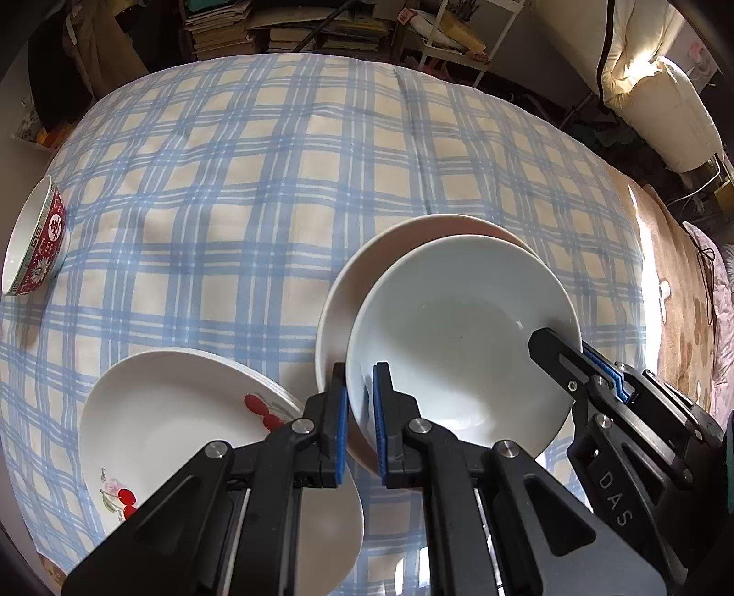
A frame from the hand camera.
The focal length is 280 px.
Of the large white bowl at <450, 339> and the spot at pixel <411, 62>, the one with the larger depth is the spot at pixel <411, 62>.
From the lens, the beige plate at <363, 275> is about 12cm away.
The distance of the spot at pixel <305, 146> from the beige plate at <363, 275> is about 13cm.
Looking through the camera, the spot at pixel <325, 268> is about 17cm away.
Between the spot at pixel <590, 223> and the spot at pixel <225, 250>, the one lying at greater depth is the spot at pixel <590, 223>.
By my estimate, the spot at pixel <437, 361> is 14cm from the camera.
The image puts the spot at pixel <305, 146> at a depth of 19cm.
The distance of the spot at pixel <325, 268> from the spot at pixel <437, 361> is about 8cm.
